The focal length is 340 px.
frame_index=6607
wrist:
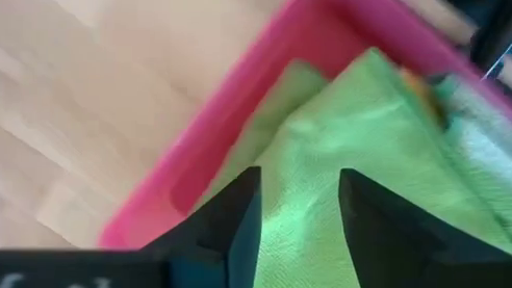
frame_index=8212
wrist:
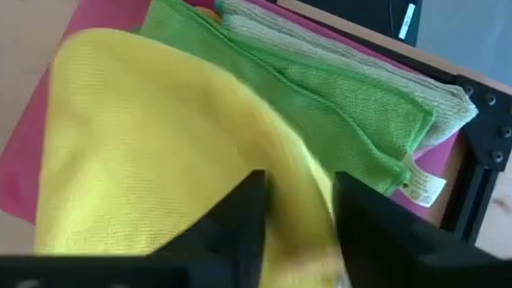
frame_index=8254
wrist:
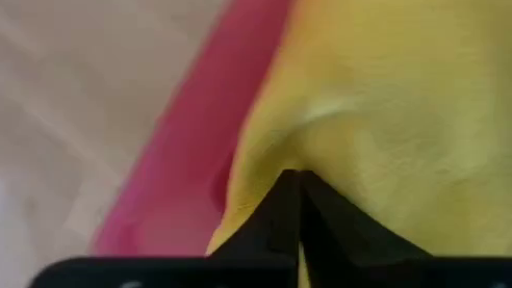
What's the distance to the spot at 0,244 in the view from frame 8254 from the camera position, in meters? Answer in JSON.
{"answer_m": 0.235}
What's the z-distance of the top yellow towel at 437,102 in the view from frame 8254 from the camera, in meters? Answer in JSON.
{"answer_m": 0.104}
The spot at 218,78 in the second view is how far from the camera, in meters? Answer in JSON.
{"answer_m": 0.116}
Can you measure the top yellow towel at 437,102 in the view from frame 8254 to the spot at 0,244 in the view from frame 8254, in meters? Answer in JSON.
{"answer_m": 0.277}
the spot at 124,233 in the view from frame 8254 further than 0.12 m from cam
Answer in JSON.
{"answer": true}
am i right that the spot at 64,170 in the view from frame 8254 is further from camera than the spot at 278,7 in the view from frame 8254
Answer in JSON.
{"answer": true}
